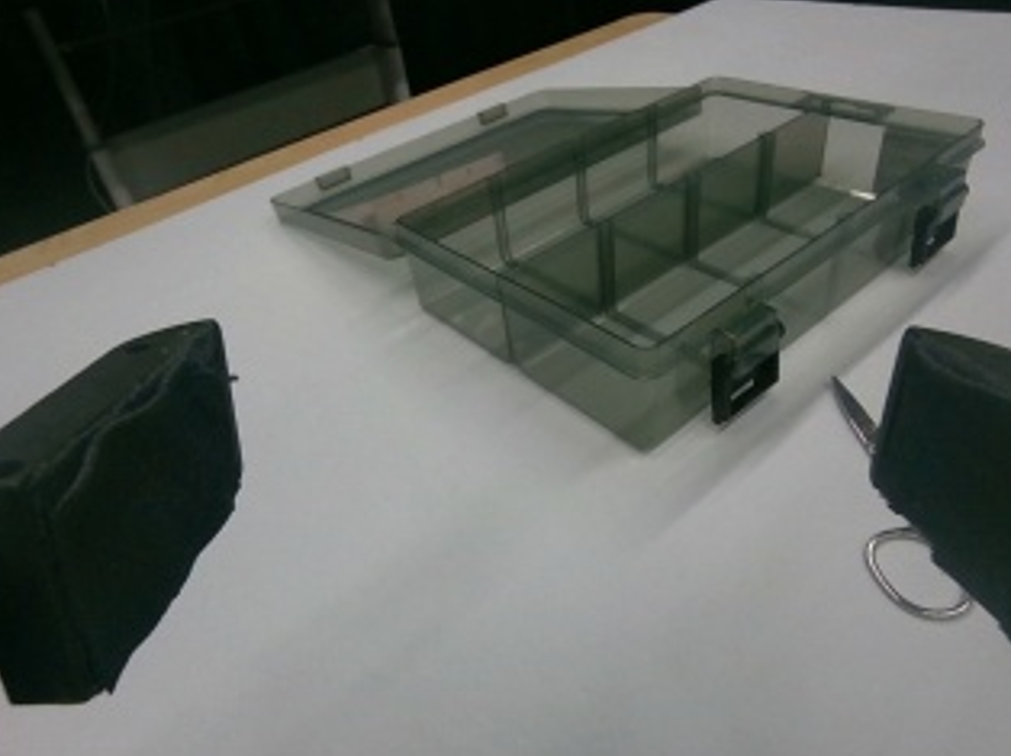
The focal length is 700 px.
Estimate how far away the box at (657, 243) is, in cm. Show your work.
Actual size ≈ 22.1 cm
Edges: (453, 325), (973, 117)
Apparent size = √((973 - 453)² + (325 - 117)²) = 560 px
Depth = focal length · actual size / apparent size = 700 · 22.1 / 560 = 27.6 cm
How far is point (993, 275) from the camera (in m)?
0.262
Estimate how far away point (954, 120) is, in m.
0.277
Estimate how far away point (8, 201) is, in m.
1.406
